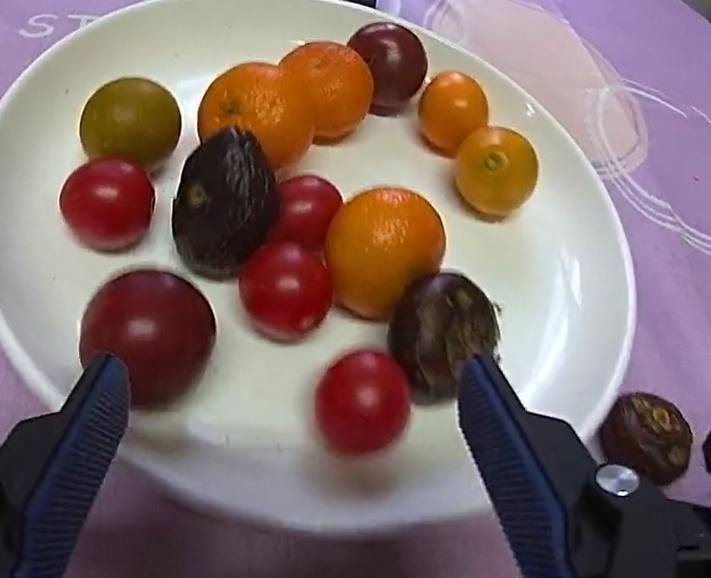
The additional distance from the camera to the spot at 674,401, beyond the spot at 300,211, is 0.042 m.
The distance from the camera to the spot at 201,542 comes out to 0.157 m.
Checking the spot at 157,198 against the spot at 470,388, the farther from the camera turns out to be the spot at 157,198.
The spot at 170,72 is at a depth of 0.247 m.
